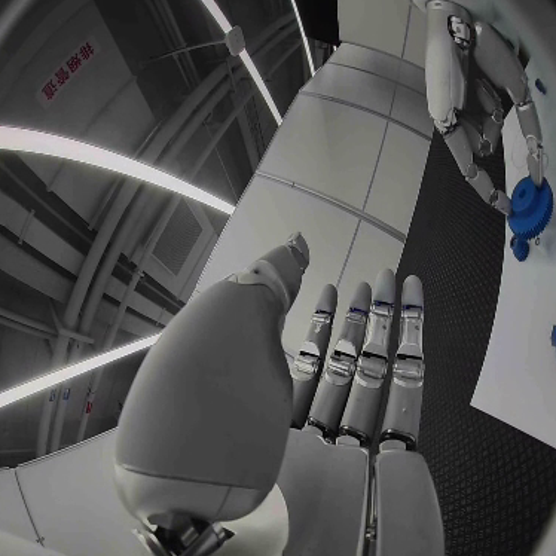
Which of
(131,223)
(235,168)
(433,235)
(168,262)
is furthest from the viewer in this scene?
(235,168)

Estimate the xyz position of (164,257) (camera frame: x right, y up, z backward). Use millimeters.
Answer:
(-1619, 269, -2627)

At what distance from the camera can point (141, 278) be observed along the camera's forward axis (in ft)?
7.722

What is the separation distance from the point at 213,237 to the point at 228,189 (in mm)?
713

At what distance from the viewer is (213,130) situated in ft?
8.143

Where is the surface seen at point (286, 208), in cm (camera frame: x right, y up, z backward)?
(5.7, 37.7, -136.0)

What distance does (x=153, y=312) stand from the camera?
2781mm

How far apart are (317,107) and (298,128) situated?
258mm

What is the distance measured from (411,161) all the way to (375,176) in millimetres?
311

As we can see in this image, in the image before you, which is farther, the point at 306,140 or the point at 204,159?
the point at 204,159

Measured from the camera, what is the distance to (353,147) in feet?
4.430

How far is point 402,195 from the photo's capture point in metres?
1.183

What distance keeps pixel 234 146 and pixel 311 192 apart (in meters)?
2.302

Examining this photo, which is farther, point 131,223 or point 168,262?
point 168,262

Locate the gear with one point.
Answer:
(528, 204)

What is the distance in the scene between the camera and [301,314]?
1163mm

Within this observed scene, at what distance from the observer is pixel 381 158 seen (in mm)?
1277

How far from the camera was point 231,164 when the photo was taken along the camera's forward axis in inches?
123.92
